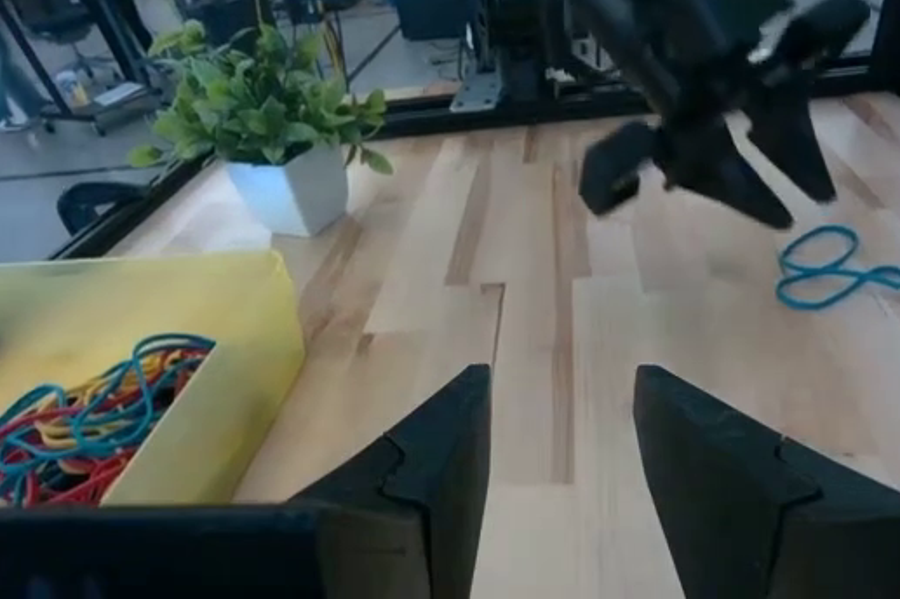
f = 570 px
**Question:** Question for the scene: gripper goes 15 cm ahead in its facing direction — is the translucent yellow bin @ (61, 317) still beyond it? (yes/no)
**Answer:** yes

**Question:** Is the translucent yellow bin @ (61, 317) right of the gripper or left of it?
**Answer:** left

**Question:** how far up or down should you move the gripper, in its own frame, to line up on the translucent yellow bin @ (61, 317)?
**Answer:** down: 8.4 cm

